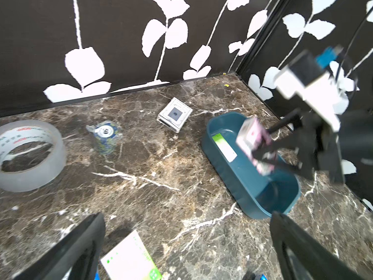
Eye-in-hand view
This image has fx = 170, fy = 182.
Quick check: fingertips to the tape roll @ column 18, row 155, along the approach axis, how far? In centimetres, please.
About 17.0 cm, forward only.
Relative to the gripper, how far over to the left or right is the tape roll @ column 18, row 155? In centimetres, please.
That's 29.3 cm to the left.
